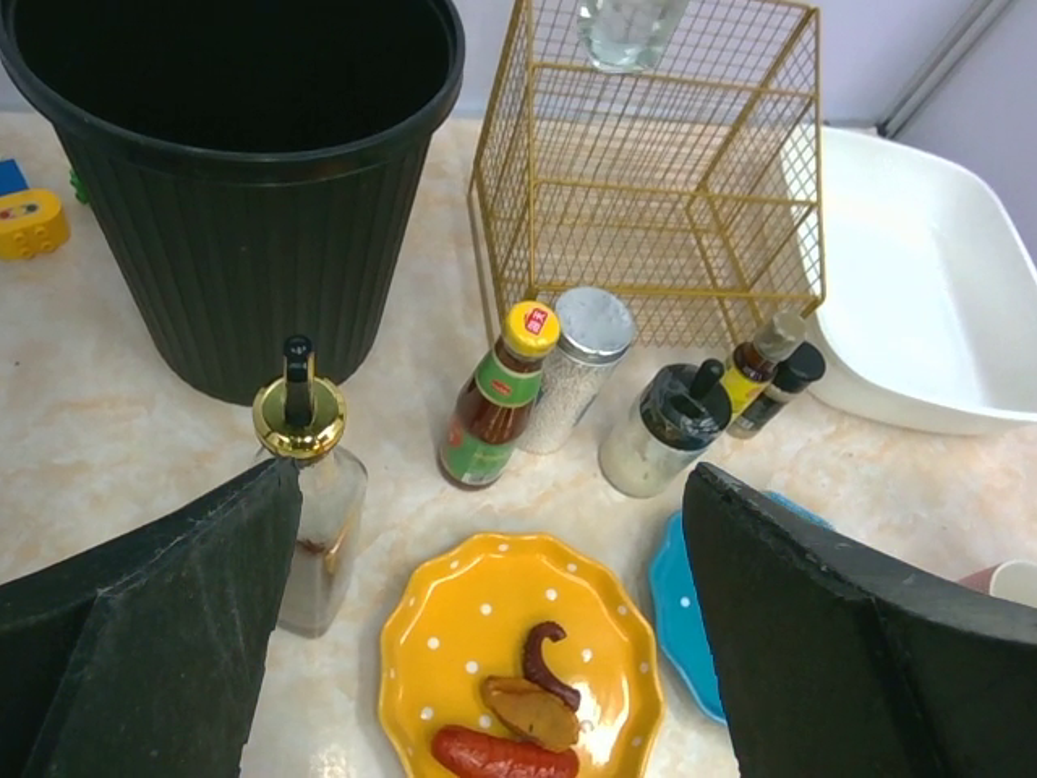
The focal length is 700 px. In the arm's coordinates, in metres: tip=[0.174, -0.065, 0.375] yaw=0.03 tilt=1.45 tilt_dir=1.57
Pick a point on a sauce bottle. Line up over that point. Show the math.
Sauce bottle: at (490, 420)
Spot straight below the gripper: (370, 721)
Gap right in the image ≈ 0.056 m
Gap up in the image ≈ 0.167 m
Image right, in the arm's axes = (cos(yaw), sin(yaw)) = (cos(0.03), sin(0.03)) = (1.000, 0.030)
Image up, in the arm's axes = (-sin(yaw), cos(yaw)) = (-0.030, 1.000)
Move = gap right × image right + gap up × image up = 0.056 × (1.000, 0.030) + 0.167 × (-0.030, 1.000) = (0.051, 0.169) m
Goal = tip + move = (0.174, -0.065) + (0.051, 0.169) = (0.225, 0.104) m
Distance to move = √(0.051² + 0.169²) = 0.177 m
Lined up to begin with (within 0.02 m)? 0.177 ≥ 0.02, so no
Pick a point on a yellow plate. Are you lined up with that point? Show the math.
Yellow plate: at (514, 582)
Spot straight below the gripper: (370, 721)
Gap right in the image ≈ 0.095 m
Gap up in the image ≈ 0.094 m
Image right, in the arm's axes = (cos(yaw), sin(yaw)) = (cos(0.03), sin(0.03)) = (1.000, 0.030)
Image up, in the arm's axes = (-sin(yaw), cos(yaw)) = (-0.030, 1.000)
Move = gap right × image right + gap up × image up = 0.095 × (1.000, 0.030) + 0.094 × (-0.030, 1.000) = (0.092, 0.097) m
Goal = tip + move = (0.174, -0.065) + (0.092, 0.097) = (0.266, 0.032) m
Distance to move = √(0.092² + 0.097²) = 0.134 m
Lined up (within 0.02 m)? 0.134 ≥ 0.02, so no
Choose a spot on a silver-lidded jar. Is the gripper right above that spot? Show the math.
Silver-lidded jar: at (595, 316)
Spot straight below the gripper: (370, 721)
Gap right in the image ≈ 0.119 m
Gap up in the image ≈ 0.232 m
Image right, in the arm's axes = (cos(yaw), sin(yaw)) = (cos(0.03), sin(0.03)) = (1.000, 0.030)
Image up, in the arm's axes = (-sin(yaw), cos(yaw)) = (-0.030, 1.000)
Move = gap right × image right + gap up × image up = 0.119 × (1.000, 0.030) + 0.232 × (-0.030, 1.000) = (0.112, 0.236) m
Goal = tip + move = (0.174, -0.065) + (0.112, 0.236) = (0.286, 0.171) m
Distance to move = √(0.112² + 0.236²) = 0.261 m
Lined up (within 0.02 m)? 0.261 ≥ 0.02, so no
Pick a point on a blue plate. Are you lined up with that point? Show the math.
Blue plate: at (681, 632)
Spot straight below the gripper: (370, 721)
Gap right in the image ≈ 0.221 m
Gap up in the image ≈ 0.064 m
Image right, in the arm's axes = (cos(yaw), sin(yaw)) = (cos(0.03), sin(0.03)) = (1.000, 0.030)
Image up, in the arm's axes = (-sin(yaw), cos(yaw)) = (-0.030, 1.000)
Move = gap right × image right + gap up × image up = 0.221 × (1.000, 0.030) + 0.064 × (-0.030, 1.000) = (0.219, 0.071) m
Goal = tip + move = (0.174, -0.065) + (0.219, 0.071) = (0.393, 0.006) m
Distance to move = √(0.219² + 0.071²) = 0.230 m
Lined up (within 0.02 m)? 0.230 ≥ 0.02, so no
